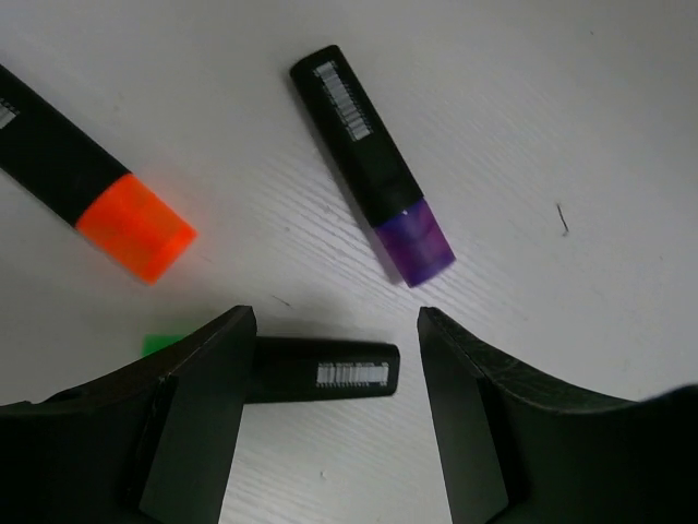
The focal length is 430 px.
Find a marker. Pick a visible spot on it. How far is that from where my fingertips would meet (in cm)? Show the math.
Where the fingertips would meet: at (335, 314), depth ~ 14.9 cm
Marker: at (382, 182), depth ~ 17.6 cm
Ahead = object depth - fingertip depth = 17.6 - 14.9 = 2.7 cm
Right of the fingertips ~ 1.8 cm
Down from the fingertips ~ -5.1 cm
Total distance = sqrt(ahead**2 + right**2 + down**2) = sqrt(2.7**2 + 1.8**2 + (-5.1)**2) = 6.0 cm
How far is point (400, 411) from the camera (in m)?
0.20
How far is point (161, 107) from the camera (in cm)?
16.4
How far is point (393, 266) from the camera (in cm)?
19.7
